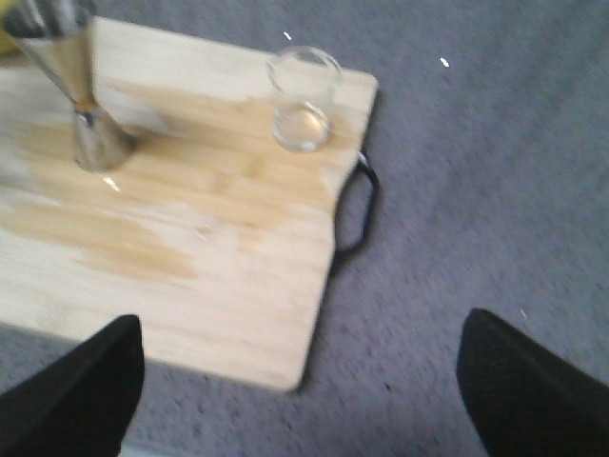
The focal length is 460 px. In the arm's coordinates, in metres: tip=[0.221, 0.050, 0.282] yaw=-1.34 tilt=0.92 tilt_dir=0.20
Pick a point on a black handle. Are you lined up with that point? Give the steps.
Black handle: at (343, 252)
Where the gripper would land if lowered vertically: (300, 437)
Offset right in the image ≈ 0.031 m
Offset up in the image ≈ 0.111 m
Image right, in the arm's axes = (cos(yaw), sin(yaw)) = (cos(-1.34), sin(-1.34)) = (0.229, -0.973)
Image up, in the arm's axes = (-sin(yaw), cos(yaw)) = (0.973, 0.229)
Move = offset right × image right + offset up × image up = 0.031 × (0.229, -0.973) + 0.111 × (0.973, 0.229) = (0.115, -0.005) m
Target = tip + move = (0.221, 0.050) + (0.115, -0.005) = (0.336, 0.045) m
Length of the move = √(0.115² + (-0.005)²) = 0.115 m
Lined up (within 0.02 m)? 0.115 ≥ 0.02, so no
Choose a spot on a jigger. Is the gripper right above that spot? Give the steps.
Jigger: at (49, 29)
Where the gripper would land if lowered vertically: (300, 437)
Offset right in the image ≈ -0.133 m
Offset up in the image ≈ 0.186 m
Image right, in the arm's axes = (cos(yaw), sin(yaw)) = (cos(-1.34), sin(-1.34)) = (0.229, -0.973)
Image up, in the arm's axes = (-sin(yaw), cos(yaw)) = (0.973, 0.229)
Move = offset right × image right + offset up × image up = -0.133 × (0.229, -0.973) + 0.186 × (0.973, 0.229) = (0.151, 0.172) m
Target = tip + move = (0.221, 0.050) + (0.151, 0.172) = (0.372, 0.222) m
Length of the move = √(0.151² + 0.172²) = 0.229 m
Lined up (within 0.02 m)? 0.229 ≥ 0.02, so no
